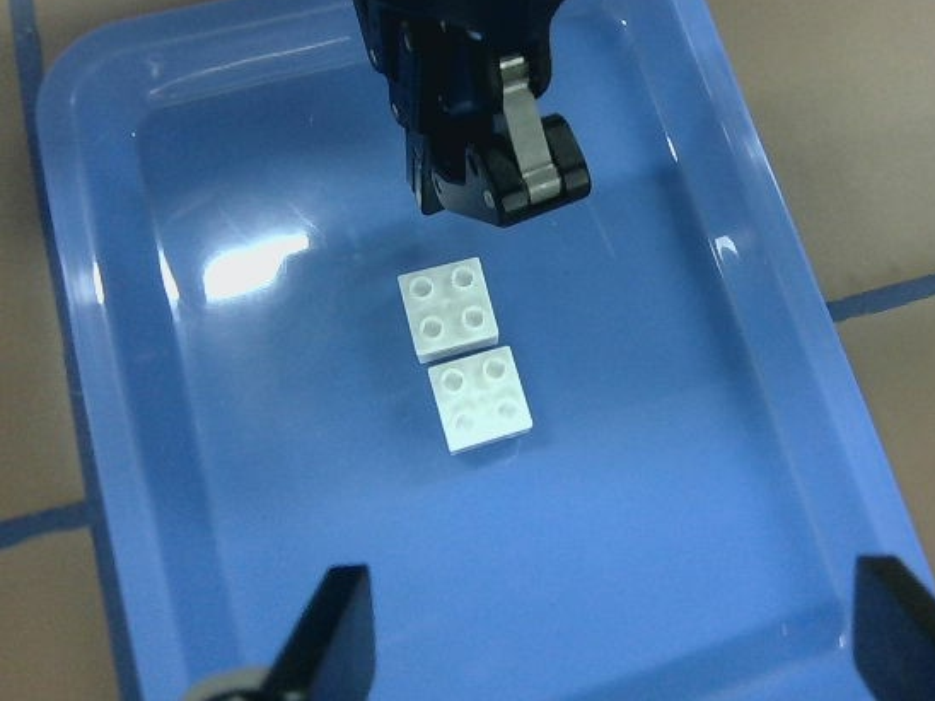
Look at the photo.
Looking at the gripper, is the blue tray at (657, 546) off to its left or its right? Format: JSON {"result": "right"}
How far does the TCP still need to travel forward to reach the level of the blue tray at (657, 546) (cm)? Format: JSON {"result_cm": 13.9}
